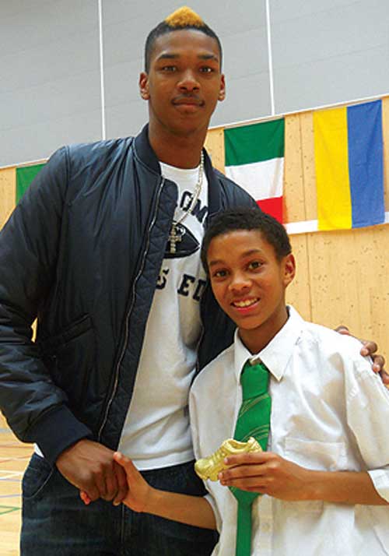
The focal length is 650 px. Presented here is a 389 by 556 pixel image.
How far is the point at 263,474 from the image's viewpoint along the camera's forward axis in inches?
59.6

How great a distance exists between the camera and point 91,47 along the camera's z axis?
10.7m

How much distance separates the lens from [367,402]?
1.61m

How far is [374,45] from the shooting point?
8539 mm

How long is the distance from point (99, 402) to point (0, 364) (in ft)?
0.91

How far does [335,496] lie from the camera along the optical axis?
157 cm

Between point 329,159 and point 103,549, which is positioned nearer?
point 103,549

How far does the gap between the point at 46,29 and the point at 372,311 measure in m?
7.20

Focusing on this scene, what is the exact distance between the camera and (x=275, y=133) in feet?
29.7

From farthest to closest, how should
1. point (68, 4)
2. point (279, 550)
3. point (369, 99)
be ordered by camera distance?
point (68, 4)
point (369, 99)
point (279, 550)

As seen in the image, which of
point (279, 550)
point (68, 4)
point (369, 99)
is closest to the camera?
point (279, 550)

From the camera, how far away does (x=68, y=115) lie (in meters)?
10.8

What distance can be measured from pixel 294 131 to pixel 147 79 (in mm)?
7329

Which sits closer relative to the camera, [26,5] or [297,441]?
[297,441]

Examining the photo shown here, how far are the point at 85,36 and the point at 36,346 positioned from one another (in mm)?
10006

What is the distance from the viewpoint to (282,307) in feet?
6.23

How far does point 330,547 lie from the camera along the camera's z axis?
155 centimetres

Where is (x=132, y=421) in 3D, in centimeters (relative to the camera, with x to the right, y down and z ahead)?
(-17, 40, 180)

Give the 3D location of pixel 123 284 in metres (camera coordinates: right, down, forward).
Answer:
(-0.19, 0.02, 1.74)

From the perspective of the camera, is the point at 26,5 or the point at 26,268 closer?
the point at 26,268

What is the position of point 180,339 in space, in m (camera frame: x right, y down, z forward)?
(-0.04, 0.18, 1.90)

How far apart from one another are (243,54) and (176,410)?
8.44m

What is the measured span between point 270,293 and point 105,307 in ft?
1.53
